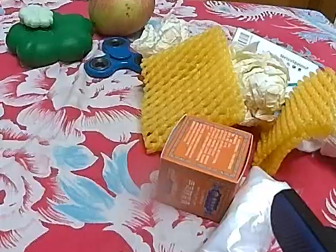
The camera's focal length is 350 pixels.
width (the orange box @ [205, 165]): 2.0 inches
